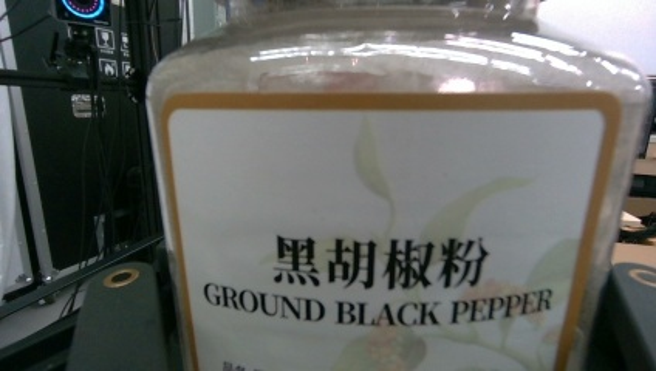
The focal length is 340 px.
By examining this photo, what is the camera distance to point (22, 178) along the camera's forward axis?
4.794ft

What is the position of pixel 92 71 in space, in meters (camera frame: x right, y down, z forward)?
(-0.698, -0.336, 0.989)

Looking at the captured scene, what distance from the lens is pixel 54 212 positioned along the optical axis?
158.6 centimetres

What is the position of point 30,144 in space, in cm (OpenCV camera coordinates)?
(-129.7, -17.7, 145.6)

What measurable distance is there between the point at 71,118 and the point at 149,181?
71.0 cm

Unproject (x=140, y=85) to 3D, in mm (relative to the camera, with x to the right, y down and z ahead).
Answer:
(-636, -337, 1134)

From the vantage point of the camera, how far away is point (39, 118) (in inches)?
57.89

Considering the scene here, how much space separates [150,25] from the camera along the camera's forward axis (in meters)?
1.100

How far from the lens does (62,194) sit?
1.607 metres

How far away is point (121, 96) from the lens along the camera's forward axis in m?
1.116

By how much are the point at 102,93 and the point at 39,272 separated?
107.4 cm

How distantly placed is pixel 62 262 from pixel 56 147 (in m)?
0.562

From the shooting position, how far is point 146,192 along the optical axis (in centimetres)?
125.4

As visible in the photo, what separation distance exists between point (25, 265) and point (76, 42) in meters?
1.182

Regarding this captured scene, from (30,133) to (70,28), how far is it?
2.764 feet

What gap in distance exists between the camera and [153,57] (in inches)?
44.43

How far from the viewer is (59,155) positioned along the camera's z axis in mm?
1569
